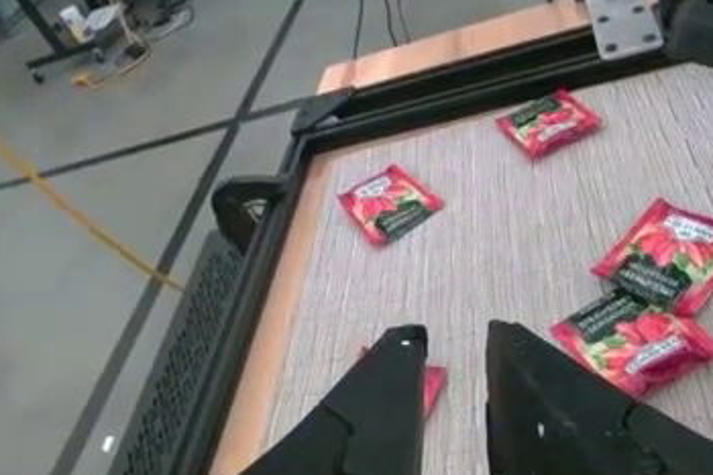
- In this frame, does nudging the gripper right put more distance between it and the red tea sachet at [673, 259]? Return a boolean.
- False
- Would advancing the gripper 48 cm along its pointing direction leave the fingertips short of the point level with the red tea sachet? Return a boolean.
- False
